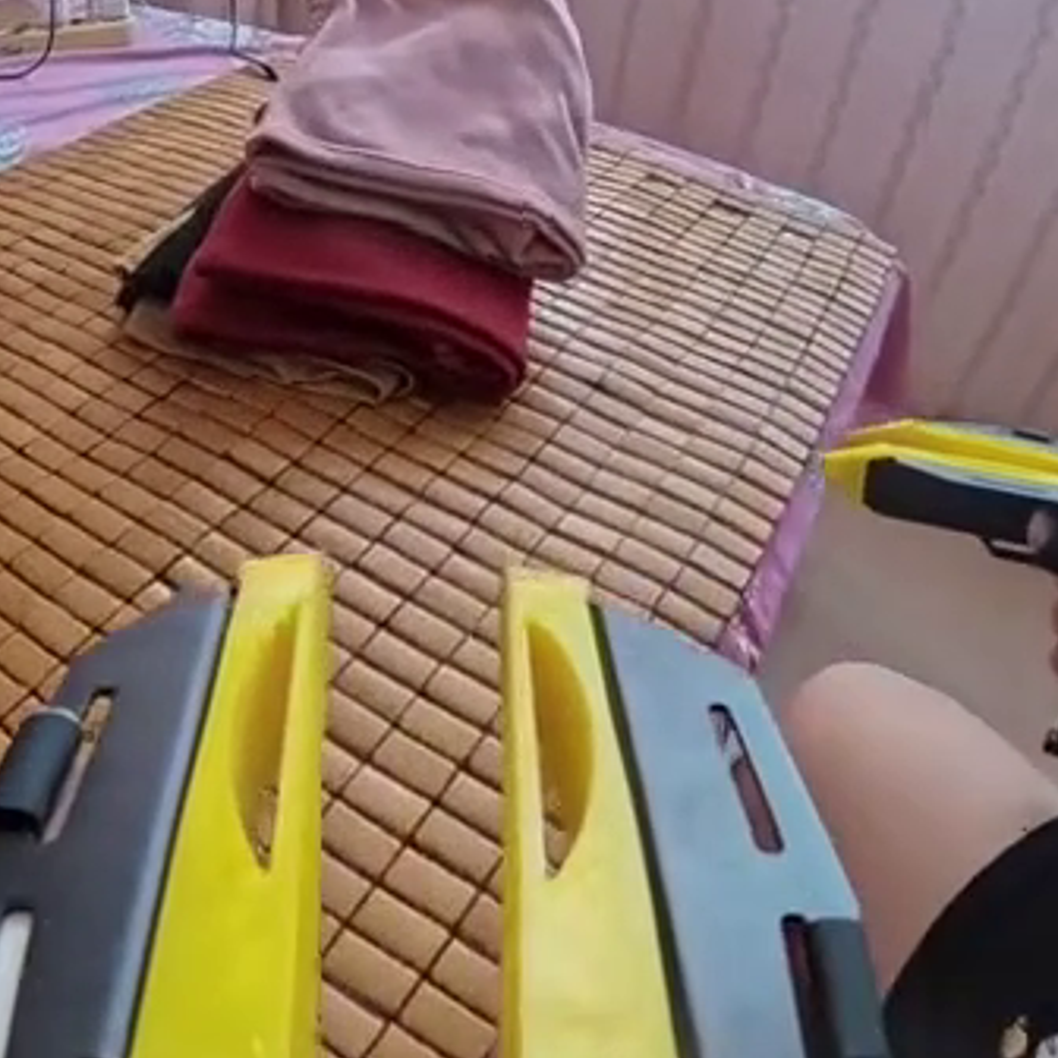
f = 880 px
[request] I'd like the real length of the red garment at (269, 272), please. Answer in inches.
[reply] 12 inches.
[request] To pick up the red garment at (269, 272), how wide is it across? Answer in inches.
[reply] 5 inches.
